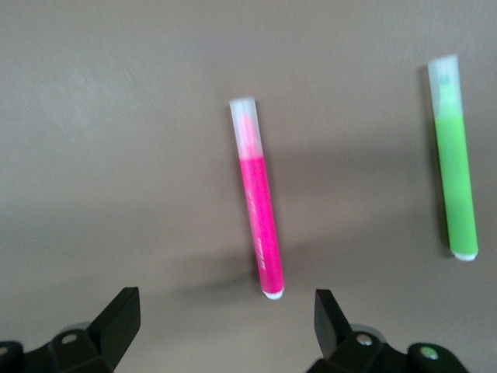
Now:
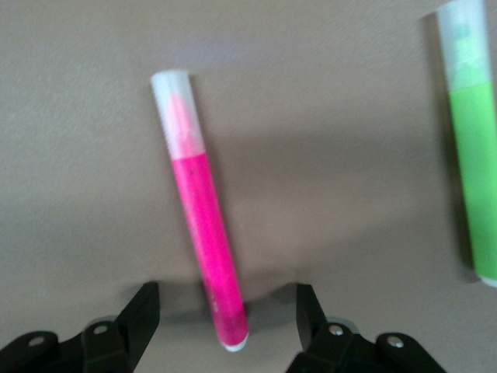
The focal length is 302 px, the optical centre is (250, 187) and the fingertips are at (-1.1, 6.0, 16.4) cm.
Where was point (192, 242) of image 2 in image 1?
[249, 219]
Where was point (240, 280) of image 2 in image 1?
[281, 249]
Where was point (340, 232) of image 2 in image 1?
[354, 218]
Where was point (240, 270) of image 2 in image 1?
[281, 241]
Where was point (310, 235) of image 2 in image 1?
[333, 219]
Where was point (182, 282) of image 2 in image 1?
[238, 250]
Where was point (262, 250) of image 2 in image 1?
[297, 227]
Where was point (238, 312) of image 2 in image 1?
[279, 271]
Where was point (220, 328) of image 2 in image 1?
[265, 281]
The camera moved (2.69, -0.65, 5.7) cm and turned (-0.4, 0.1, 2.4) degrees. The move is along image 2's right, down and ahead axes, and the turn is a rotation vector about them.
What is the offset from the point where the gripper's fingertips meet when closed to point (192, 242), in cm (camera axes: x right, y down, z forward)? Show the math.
In image 1: (249, 219)
Lens distortion: small
Corrected for the turn = (249, 219) rotated by (0.4, -0.1, -2.4) degrees = (250, 217)
Parallax in x = 250 - 192 = 58 px
Pixels from centre = 250 - 250 = 0 px
Depth = (focal length * move right - pixels from centre * move ahead) / parallax = (302 * 2.69 - 0 * 5.7) / 58 = (812.38 - 0) / 58 = 812.38 / 58 = 14.0 cm
Right of the camera = (x - centre x) * depth / focal length = (192 - 250) * 14.0 / 302 = -2.7 cm
Down from the camera = (y - centre y) * depth / focal length = (242 - 187) * 14.0 / 302 = 2.5 cm
From the fingertips = (right, down, depth) - fingertips = (-2.7, 2.5, 14.0) - (-1.1, 6.0, 16.4) = (-1.6, -3.5, -2.4) cm
Would the fingertips close on that exact spot? no
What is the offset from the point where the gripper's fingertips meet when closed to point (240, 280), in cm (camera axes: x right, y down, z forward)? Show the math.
In image 1: (281, 249)
Lens distortion: small
Corrected for the turn = (281, 249) rotated by (0.4, -0.1, -2.4) degrees = (283, 245)
Parallax in x = 283 - 240 = 43 px
Pixels from centre = 283 - 250 = 33 px
Depth = (focal length * move right - pixels from centre * move ahead) / parallax = (302 * 2.69 - 33 * 5.7) / 43 = (812.38 - 188.1) / 43 = 624.28 / 43 = 14.5 cm
Right of the camera = (x - centre x) * depth / focal length = (240 - 250) * 14.5 / 302 = -0.5 cm
Down from the camera = (y - centre y) * depth / focal length = (280 - 187) * 14.5 / 302 = 4.5 cm
From the fingertips = (right, down, depth) - fingertips = (-0.5, 4.5, 14.5) - (-1.1, 6.0, 16.4) = (0.6, -1.5, -1.9) cm
Would the fingertips close on that exact spot? maybe
